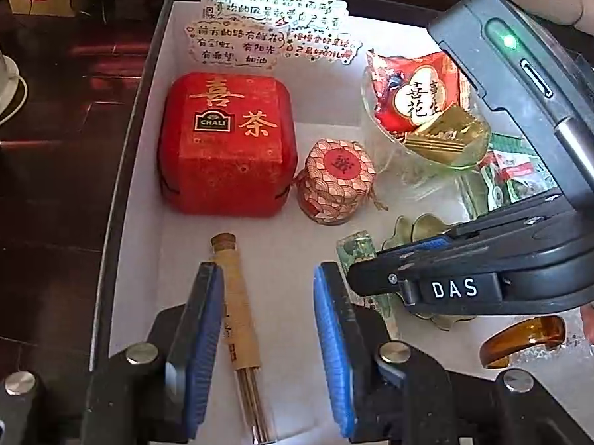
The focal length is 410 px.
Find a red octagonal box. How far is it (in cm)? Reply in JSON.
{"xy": [228, 139], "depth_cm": 21.5}
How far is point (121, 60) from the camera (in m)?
0.943
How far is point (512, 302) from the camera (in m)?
0.092
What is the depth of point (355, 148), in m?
0.253
